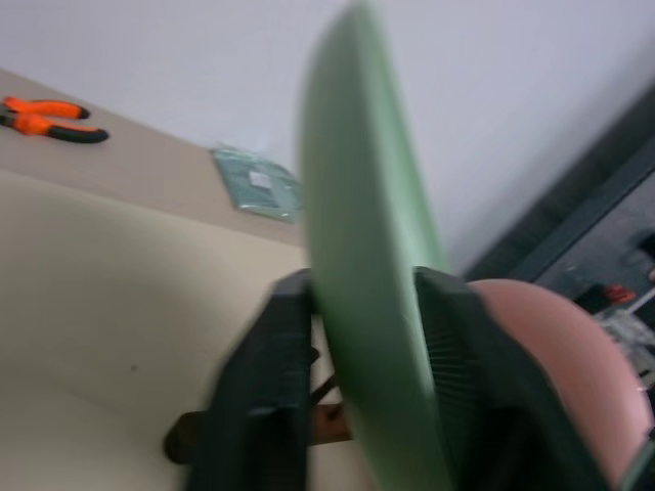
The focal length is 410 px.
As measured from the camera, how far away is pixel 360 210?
0.232ft

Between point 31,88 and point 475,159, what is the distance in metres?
0.763

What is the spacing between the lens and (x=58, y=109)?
40.3 centimetres

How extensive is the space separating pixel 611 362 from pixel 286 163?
0.528 m

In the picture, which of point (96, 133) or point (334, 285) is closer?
point (334, 285)

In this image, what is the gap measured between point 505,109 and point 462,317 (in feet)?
2.790

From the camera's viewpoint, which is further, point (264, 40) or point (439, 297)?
point (264, 40)

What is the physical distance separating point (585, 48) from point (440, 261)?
0.852 m

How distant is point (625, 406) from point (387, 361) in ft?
0.744

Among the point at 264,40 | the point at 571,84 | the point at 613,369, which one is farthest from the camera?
the point at 571,84

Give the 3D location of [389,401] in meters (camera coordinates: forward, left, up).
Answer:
(0.072, -0.011, -0.028)

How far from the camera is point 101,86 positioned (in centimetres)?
47.2

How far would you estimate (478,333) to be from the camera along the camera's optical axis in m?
0.066

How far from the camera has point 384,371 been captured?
0.234ft

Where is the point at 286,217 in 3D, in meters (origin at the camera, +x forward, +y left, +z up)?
(0.556, 0.057, 0.041)

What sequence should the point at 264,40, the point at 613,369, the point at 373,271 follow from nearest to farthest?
the point at 373,271, the point at 613,369, the point at 264,40

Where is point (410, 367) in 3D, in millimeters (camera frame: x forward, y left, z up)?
(68, -14, -20)

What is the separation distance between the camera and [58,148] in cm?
38.0

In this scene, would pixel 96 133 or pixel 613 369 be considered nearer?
pixel 613 369

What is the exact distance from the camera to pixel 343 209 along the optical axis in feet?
0.240

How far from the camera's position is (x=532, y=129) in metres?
0.871

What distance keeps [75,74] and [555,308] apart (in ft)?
1.742

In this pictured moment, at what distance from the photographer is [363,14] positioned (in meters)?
0.078
